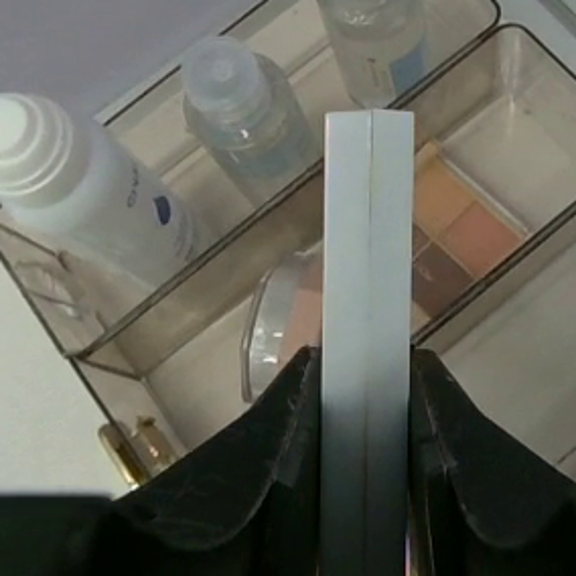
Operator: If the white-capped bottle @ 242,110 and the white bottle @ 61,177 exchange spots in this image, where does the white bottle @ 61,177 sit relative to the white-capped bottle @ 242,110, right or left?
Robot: Right
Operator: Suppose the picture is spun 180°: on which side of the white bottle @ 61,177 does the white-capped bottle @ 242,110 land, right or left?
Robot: Left
